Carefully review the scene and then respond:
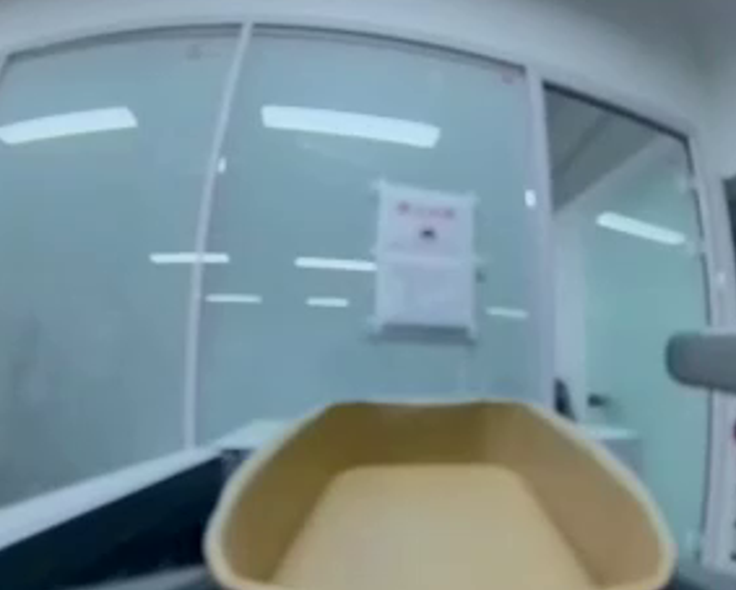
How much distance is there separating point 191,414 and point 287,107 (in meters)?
0.991

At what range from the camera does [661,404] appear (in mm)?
1344

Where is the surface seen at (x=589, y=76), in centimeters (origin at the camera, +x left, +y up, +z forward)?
(-92.3, 101.1, 151.4)

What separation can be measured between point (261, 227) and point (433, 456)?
1102mm

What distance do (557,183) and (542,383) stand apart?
785 mm

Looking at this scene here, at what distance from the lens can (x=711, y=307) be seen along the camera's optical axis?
1.307 meters

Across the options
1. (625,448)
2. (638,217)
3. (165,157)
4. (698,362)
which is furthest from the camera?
(638,217)

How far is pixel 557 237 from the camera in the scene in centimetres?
135.8

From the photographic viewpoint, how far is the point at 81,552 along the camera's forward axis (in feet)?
0.428

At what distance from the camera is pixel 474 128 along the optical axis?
135.3 centimetres

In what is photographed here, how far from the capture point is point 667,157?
1557 mm

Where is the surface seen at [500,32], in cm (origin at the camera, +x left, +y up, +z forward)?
(-51.1, 113.3, 150.3)

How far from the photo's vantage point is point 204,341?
107.9 centimetres

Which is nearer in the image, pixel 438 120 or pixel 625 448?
pixel 625 448

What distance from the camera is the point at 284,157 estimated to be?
4.064ft

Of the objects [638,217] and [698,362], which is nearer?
[698,362]

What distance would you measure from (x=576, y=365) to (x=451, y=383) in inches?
21.81

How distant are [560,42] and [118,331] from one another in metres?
2.033

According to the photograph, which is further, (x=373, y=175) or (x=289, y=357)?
(x=373, y=175)

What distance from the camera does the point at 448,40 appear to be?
4.645ft

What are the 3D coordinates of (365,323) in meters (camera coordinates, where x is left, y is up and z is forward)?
(0.009, -0.081, 1.140)

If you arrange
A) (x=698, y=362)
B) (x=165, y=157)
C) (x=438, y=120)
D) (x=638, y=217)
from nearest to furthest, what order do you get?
(x=698, y=362) → (x=165, y=157) → (x=438, y=120) → (x=638, y=217)

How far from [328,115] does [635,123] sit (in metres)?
1.386
